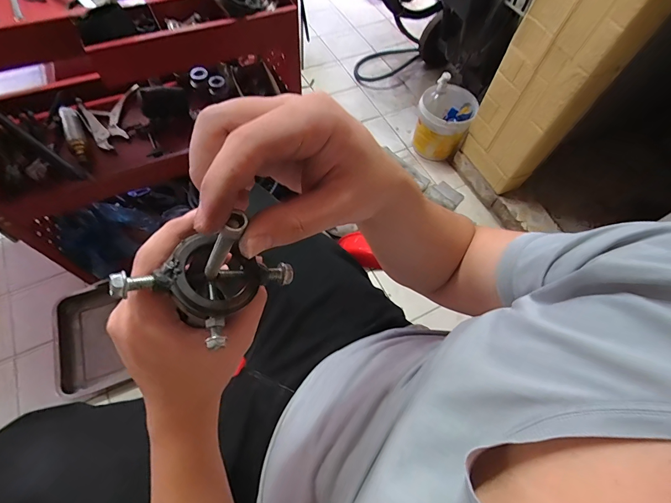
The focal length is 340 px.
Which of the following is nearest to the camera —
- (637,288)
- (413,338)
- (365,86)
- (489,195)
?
(637,288)

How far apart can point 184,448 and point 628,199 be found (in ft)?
5.167

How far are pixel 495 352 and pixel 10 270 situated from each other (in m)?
1.275

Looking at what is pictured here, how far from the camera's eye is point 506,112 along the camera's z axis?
99.7 centimetres

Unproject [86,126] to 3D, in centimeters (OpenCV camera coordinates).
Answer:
(-57.4, -28.9, 79.5)

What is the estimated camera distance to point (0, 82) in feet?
2.477

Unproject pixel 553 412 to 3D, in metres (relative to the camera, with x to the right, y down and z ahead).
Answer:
(0.116, 0.086, 0.184)

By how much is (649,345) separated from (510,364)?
69 mm

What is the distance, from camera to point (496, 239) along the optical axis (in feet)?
1.145

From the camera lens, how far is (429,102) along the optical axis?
3.678 feet

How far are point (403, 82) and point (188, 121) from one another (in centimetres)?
94.0

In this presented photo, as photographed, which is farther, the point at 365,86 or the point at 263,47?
the point at 365,86

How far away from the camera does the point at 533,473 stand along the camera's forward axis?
17.5cm

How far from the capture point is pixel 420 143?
4.082 feet

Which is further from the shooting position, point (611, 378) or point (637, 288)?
point (637, 288)

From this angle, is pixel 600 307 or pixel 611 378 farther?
pixel 600 307

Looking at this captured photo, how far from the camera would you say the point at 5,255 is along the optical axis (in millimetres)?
1001

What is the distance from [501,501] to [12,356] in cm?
117.3

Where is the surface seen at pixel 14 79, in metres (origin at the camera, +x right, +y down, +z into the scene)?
(-0.715, -0.383, 0.768)

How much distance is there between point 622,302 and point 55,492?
1.739 ft

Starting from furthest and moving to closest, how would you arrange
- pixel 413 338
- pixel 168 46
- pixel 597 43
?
1. pixel 168 46
2. pixel 597 43
3. pixel 413 338

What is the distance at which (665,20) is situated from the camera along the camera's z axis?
0.704 metres

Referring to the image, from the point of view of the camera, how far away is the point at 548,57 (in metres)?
0.826
